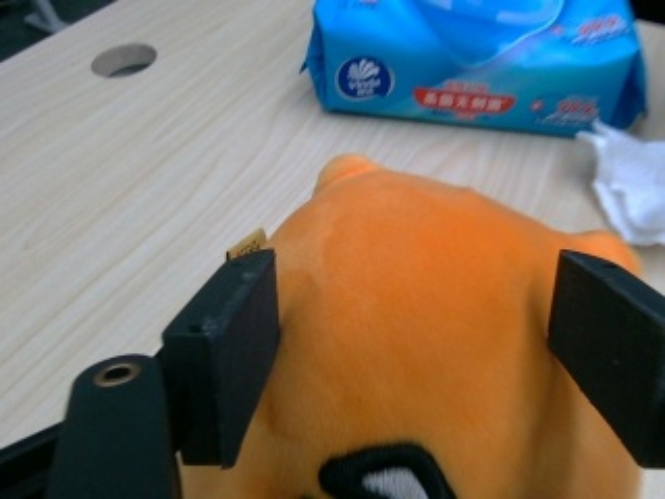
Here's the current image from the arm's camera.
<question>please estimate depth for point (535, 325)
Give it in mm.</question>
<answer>94</answer>
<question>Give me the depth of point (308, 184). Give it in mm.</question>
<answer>271</answer>
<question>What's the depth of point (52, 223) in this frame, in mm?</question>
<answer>268</answer>
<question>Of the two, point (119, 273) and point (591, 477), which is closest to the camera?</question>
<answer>point (591, 477)</answer>
